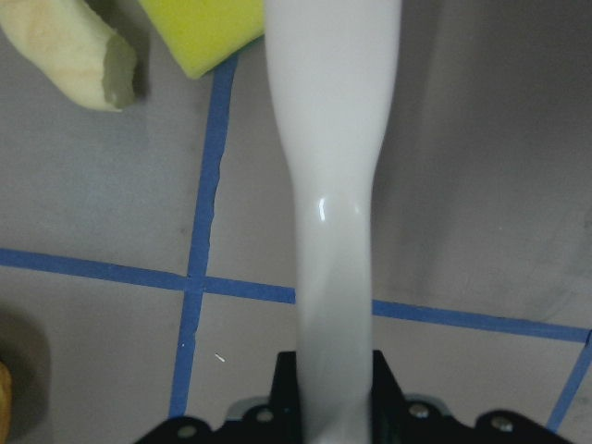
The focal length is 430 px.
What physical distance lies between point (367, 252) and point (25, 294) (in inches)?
7.60

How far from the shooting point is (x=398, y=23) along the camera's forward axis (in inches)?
5.22

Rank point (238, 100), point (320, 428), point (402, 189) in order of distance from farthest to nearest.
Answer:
point (402, 189), point (238, 100), point (320, 428)

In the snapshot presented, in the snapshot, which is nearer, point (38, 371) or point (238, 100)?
point (238, 100)

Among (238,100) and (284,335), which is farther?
(284,335)

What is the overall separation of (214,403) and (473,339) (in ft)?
0.524

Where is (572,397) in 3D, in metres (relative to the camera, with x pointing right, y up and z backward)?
(0.176, -0.116, -0.276)

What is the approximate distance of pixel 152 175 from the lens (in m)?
0.211

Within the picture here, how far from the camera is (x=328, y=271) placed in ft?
0.424

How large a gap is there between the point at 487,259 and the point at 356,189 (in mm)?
143

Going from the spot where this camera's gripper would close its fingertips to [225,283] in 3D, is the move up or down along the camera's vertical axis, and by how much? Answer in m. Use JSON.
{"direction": "up", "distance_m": 0.025}

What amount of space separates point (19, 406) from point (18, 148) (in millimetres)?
153

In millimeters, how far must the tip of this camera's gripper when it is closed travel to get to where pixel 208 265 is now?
98

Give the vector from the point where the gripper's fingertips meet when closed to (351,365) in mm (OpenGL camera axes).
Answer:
(4, 16, 30)

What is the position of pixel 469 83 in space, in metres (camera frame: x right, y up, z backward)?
(0.082, 0.066, -0.208)

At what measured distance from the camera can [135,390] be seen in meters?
0.249

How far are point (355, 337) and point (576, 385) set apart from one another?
0.740 feet

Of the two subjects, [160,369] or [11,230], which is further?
[160,369]

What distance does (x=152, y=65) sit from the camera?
0.196m

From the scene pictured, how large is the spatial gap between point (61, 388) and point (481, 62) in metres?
0.287

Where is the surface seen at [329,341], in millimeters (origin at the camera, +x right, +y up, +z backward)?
(9, -37, -129)

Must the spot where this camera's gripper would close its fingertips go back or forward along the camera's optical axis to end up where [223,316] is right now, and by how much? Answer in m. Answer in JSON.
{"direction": "forward", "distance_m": 0.079}

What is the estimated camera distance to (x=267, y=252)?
228 millimetres

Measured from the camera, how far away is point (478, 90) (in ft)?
0.686

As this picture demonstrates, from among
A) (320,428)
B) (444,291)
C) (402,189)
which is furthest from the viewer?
(444,291)

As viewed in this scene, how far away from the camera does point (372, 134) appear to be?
132 millimetres

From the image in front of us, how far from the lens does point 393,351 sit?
25.4 centimetres
